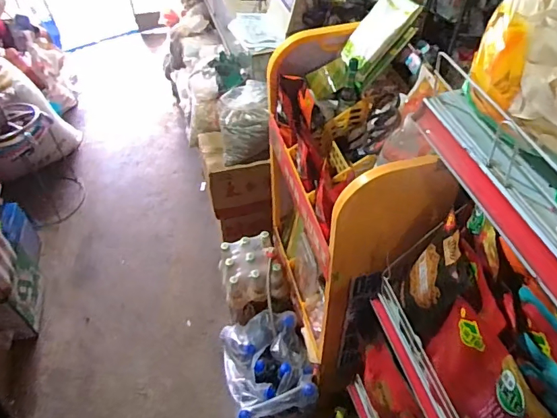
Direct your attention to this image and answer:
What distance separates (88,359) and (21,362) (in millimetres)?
295

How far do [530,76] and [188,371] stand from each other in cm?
159.4

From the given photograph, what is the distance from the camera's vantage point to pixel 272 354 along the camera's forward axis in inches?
50.14

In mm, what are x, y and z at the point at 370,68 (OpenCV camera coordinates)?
(203, -308, 984)

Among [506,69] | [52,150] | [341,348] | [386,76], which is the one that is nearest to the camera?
[506,69]

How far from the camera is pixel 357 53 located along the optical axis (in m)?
1.01

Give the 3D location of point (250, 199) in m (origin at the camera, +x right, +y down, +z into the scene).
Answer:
(-0.115, -0.041, 1.864)

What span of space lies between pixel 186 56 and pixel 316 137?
1599mm

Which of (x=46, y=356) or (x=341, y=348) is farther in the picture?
(x=46, y=356)

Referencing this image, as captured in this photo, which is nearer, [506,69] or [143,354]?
[506,69]

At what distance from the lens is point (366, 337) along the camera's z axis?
0.97m

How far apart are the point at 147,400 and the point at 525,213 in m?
1.49

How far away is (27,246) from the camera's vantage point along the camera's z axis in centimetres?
197.3

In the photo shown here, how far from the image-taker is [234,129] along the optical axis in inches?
65.69

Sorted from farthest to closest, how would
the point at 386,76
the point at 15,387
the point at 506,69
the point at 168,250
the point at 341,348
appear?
the point at 168,250 > the point at 15,387 > the point at 341,348 > the point at 386,76 > the point at 506,69

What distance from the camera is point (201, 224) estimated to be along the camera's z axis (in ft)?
7.10

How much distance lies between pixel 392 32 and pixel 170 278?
4.472 feet

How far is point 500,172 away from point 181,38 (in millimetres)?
2317

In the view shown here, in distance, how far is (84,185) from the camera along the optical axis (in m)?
2.38

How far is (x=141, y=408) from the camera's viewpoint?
60.53 inches

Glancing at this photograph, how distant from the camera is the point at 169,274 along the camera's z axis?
6.593 ft

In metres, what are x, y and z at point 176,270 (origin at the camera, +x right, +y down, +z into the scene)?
(-0.459, 0.275, 2.023)

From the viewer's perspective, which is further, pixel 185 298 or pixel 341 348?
pixel 185 298
